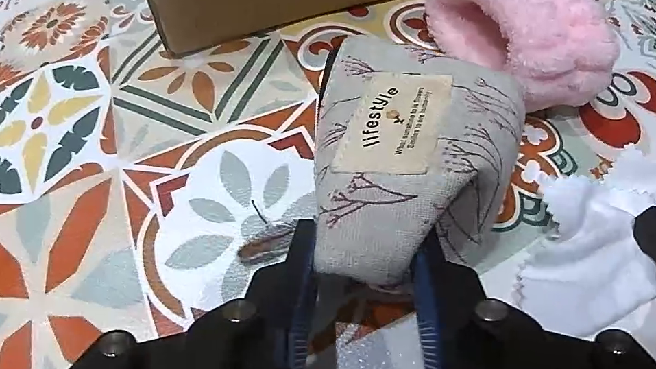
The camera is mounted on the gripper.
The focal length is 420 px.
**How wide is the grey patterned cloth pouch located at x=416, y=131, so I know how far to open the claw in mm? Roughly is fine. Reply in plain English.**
Close to 55 mm.

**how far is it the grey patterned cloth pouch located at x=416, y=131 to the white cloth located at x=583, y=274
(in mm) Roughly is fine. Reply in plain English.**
I get 81 mm.

